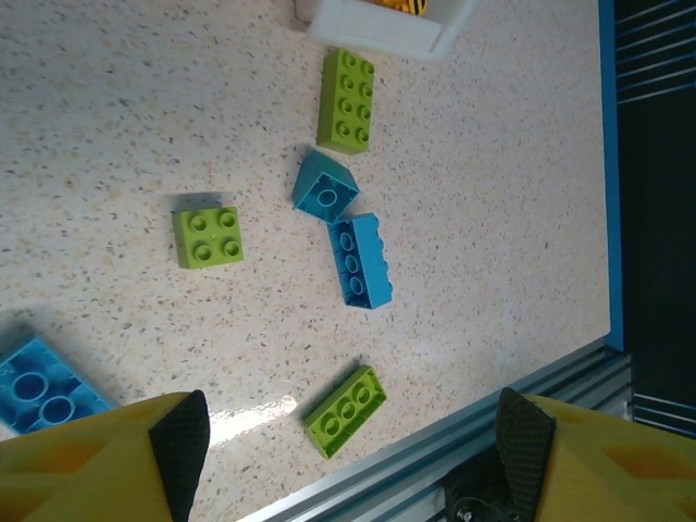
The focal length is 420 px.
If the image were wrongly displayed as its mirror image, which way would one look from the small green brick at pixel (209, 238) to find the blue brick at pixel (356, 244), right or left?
left
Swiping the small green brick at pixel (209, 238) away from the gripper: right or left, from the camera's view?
left
